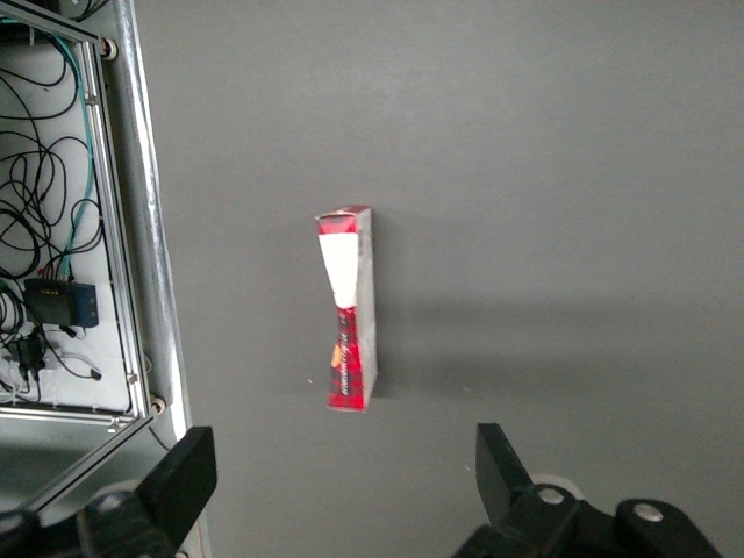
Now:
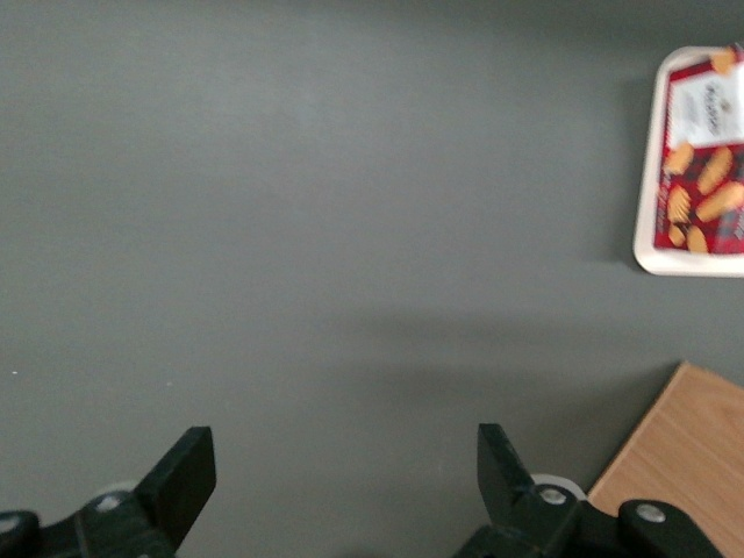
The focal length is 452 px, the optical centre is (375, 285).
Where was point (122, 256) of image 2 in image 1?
[420, 253]
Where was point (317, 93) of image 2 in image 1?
[653, 41]
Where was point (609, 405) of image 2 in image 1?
out of view
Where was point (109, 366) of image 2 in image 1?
[404, 370]
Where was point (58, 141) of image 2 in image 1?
[356, 138]
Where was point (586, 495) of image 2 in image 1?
on the gripper
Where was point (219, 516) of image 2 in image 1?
hidden
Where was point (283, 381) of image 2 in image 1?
[596, 380]
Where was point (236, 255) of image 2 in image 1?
[546, 242]
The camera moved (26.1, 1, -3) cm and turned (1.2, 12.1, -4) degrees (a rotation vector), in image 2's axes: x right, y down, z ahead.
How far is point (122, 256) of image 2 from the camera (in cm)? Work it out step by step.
Match in image 1: (420, 253)
Lens distortion: small
Without the rotation = (420, 253) rotated by (-1.2, -12.1, 4) degrees = (326, 262)
Shift in x = 326 − 122 = 204 px
Pixels from centre = 326 − 375 = -49 px
Depth = (focal length × move right − pixels from centre × move ahead) ÷ shift = (452 × 26.1 − (-49) × (-3)) ÷ 204 = (11797.2 − 147) ÷ 204 = 11650.2 ÷ 204 = 57.1 cm
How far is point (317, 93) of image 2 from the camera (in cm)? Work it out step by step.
Match in image 1: (653, 41)
Lens distortion: small
Without the rotation = (653, 41) rotated by (-1.2, -12.1, 4) degrees = (547, 91)
Shift in x = 547 − 317 = 230 px
Pixels from centre = 547 − 375 = 172 px
Depth = (focal length × move right − pixels from centre × move ahead) ÷ shift = (452 × 26.1 − 172 × (-3)) ÷ 230 = (11797.2 − (-516)) ÷ 230 = 12313.2 ÷ 230 = 53.5 cm
